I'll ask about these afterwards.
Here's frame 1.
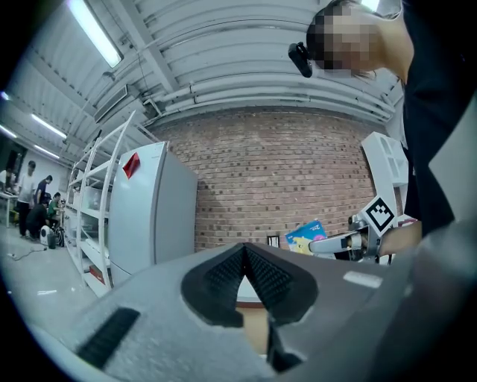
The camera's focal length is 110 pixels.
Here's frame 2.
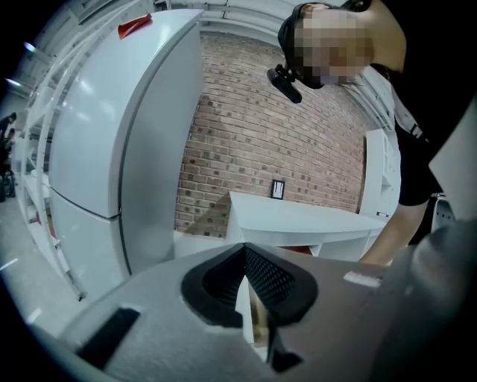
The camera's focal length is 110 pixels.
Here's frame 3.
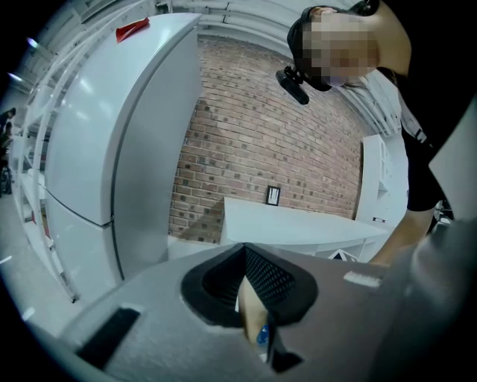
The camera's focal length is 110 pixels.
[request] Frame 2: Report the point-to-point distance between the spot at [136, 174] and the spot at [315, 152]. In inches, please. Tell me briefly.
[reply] Best guess: 49.1 in.
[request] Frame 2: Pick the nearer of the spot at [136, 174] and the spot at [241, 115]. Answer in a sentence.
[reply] The spot at [136, 174] is closer to the camera.
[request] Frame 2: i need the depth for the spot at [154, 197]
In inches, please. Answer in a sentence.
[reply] I'd say 16.4 in.
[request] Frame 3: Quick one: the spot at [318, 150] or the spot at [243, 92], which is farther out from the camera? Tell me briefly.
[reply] Looks like the spot at [318, 150].
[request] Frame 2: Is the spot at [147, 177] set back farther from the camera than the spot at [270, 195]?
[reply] Nope
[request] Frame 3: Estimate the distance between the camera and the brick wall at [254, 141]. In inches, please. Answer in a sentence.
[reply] It's 32.5 in away.
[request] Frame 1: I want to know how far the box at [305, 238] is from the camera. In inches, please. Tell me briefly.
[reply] Estimated at 8.9 in.
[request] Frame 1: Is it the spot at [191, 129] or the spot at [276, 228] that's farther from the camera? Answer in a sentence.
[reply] The spot at [191, 129], it's more distant.
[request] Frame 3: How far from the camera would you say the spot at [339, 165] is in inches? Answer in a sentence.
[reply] I'd say 40.6 in.
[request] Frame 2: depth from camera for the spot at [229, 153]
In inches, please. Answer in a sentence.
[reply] The spot at [229, 153] sits about 31.2 in away.
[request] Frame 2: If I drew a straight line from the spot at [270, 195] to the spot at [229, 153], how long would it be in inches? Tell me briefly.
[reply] About 18.0 in, straight-line.
